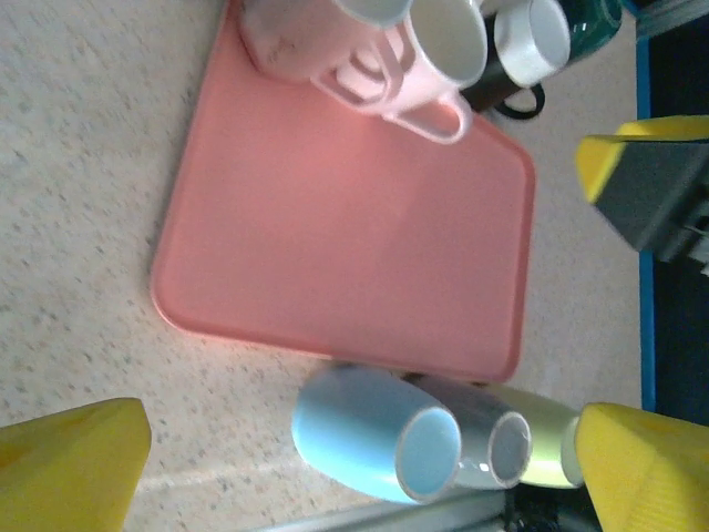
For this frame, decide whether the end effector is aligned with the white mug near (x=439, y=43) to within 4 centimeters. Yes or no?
No.
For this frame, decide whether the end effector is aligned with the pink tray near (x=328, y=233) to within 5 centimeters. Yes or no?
No.
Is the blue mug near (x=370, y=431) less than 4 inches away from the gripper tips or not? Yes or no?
No.
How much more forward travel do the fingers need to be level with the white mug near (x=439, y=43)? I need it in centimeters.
~29.4 centimeters.
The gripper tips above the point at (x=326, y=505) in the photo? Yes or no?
Yes.
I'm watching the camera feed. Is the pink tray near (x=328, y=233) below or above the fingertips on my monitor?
Above.
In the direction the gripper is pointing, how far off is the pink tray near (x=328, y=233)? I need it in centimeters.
~25.3 centimeters.
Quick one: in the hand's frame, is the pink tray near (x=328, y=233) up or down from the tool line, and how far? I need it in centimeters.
6.2 centimeters down.
